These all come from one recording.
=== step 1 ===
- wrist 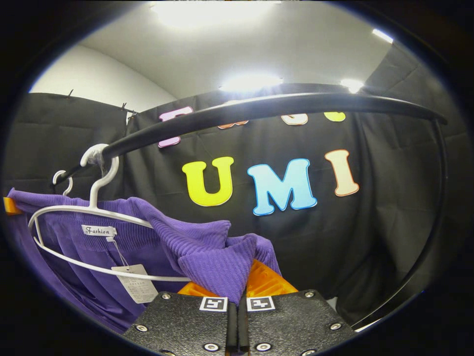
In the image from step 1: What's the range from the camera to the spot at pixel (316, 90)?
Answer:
1.093m
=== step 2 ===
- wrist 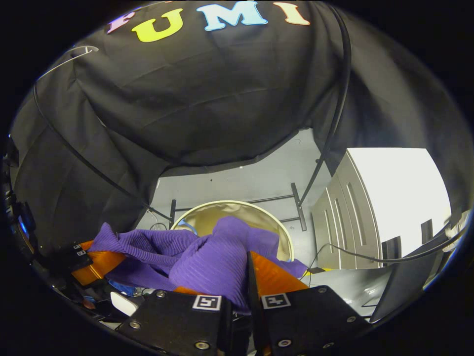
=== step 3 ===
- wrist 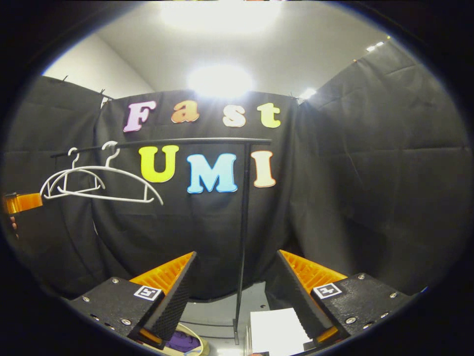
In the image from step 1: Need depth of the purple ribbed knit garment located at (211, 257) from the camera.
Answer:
0.109m
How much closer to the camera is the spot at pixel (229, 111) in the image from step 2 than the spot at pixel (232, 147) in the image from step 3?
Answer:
0.364m
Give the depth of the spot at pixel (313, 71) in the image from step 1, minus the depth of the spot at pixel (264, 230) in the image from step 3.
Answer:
1.177m
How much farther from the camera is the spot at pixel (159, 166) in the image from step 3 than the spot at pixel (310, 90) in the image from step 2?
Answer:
0.295m
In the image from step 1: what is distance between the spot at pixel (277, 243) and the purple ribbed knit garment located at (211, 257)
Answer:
0.863m
